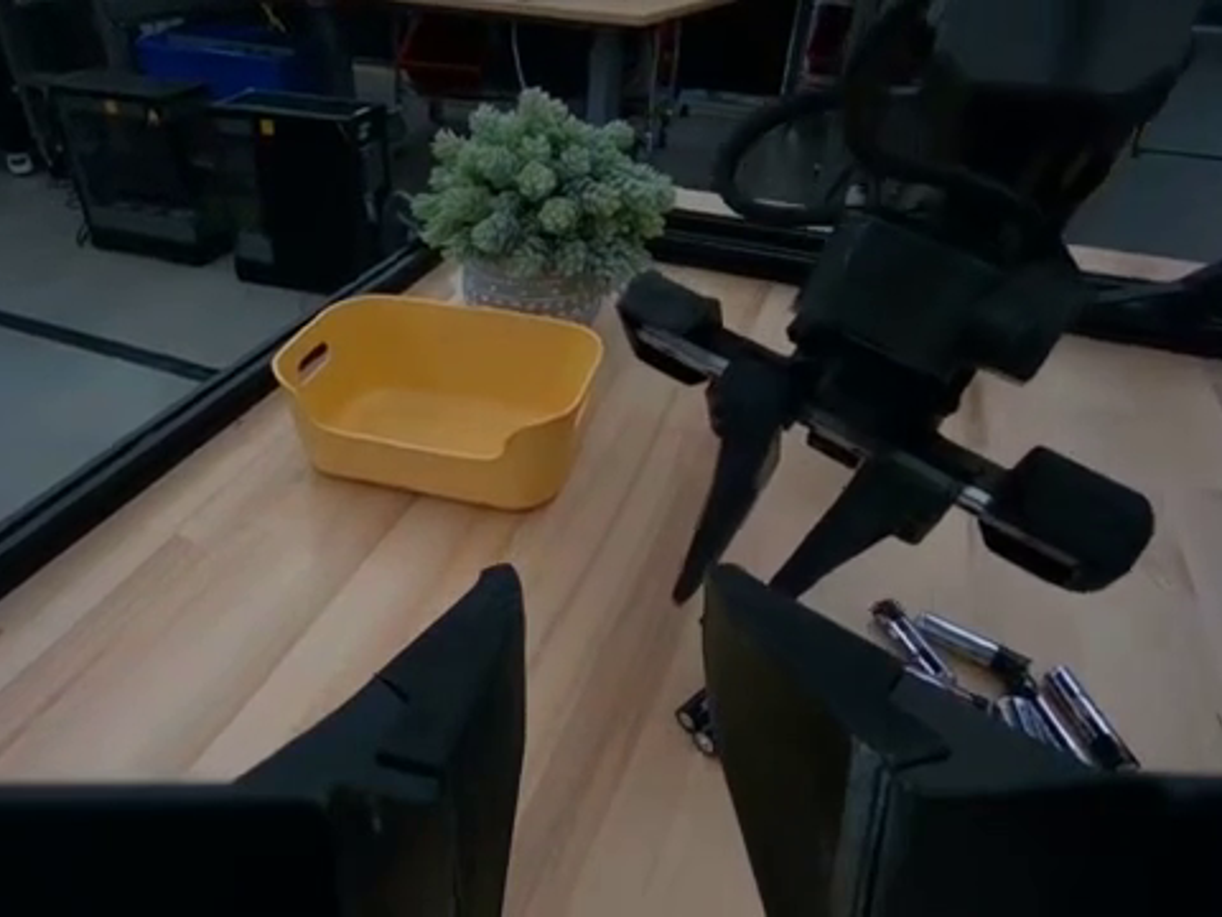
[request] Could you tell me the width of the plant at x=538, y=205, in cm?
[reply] 9.8 cm
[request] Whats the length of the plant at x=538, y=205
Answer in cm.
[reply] 14.1 cm
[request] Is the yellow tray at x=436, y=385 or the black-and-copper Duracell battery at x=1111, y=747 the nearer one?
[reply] the black-and-copper Duracell battery
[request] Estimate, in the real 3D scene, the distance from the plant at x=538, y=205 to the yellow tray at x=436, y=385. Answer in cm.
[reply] 11.7 cm
